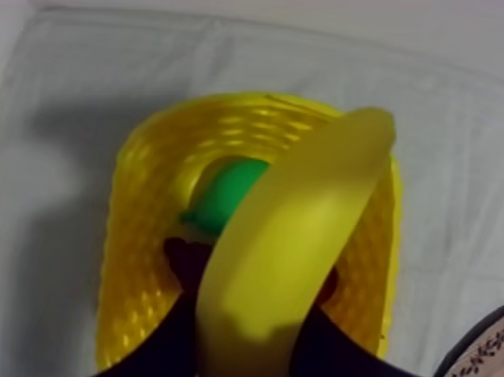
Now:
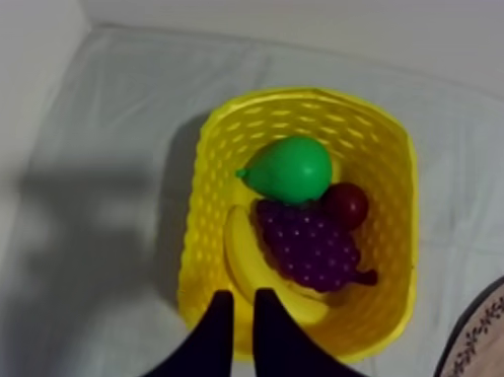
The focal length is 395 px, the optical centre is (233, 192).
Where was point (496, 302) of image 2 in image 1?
[491, 339]
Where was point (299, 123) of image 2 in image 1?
[255, 130]
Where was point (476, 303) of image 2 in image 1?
[467, 340]
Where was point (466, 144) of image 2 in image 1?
[472, 145]
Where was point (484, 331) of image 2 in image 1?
[474, 371]
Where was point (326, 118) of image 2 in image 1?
[287, 125]
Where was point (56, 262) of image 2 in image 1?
[0, 284]
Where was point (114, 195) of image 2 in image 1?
[52, 210]
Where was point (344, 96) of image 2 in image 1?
[308, 102]
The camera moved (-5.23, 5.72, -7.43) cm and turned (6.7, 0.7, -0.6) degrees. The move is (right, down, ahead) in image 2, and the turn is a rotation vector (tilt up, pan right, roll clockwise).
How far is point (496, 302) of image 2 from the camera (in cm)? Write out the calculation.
In image 1: (491, 339)
Lens distortion: too large to triangulate
Estimated depth ≈ 36.8 cm
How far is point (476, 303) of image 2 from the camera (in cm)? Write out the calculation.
In image 1: (467, 340)
Lens distortion: too large to triangulate
Estimated depth ≈ 38.3 cm
